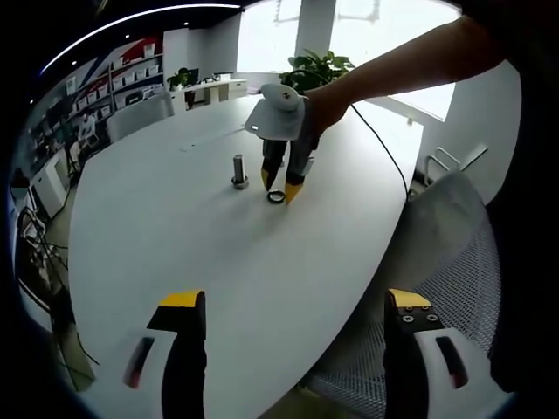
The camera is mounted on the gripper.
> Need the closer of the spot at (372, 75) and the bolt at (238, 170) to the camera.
The spot at (372, 75) is closest.
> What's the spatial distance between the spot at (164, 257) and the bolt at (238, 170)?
Roughly 0.204 m in a straight line.
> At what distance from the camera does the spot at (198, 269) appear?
Roughly 0.227 m.
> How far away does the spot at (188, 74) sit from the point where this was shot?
That's 1.862 m.
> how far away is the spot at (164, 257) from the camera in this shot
The camera is 0.231 m from the spot at (164, 257).
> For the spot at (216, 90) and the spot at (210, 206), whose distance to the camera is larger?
Looks like the spot at (216, 90).
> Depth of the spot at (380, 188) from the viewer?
About 0.403 m.
